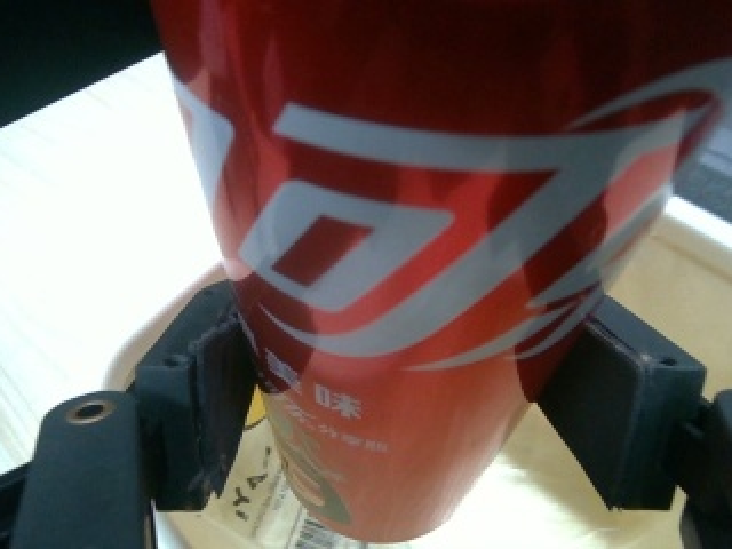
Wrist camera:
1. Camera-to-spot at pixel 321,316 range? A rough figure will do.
6 centimeters.
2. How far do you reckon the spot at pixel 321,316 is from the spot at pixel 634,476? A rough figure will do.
5 centimeters.
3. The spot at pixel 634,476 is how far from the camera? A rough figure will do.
7 centimeters.
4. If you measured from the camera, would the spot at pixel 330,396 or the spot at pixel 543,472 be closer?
The spot at pixel 330,396.
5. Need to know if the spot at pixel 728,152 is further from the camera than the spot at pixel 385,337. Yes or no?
Yes.
